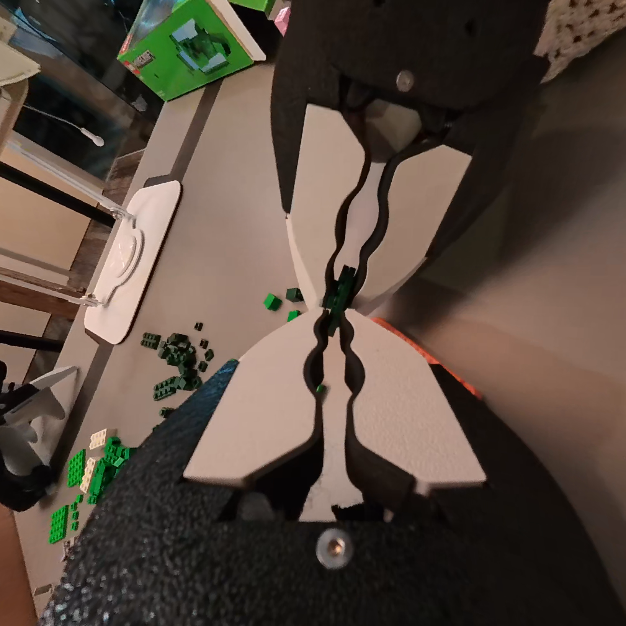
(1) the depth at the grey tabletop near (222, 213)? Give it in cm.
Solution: ~33.8 cm
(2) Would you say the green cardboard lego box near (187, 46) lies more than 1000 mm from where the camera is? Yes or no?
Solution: no
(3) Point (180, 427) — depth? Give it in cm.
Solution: ~7.4 cm
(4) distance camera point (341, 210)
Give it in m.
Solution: ~0.134 m
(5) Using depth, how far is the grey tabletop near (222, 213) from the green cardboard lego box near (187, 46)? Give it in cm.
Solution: ~24.0 cm
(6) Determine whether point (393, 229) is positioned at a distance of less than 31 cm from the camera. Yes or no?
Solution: yes
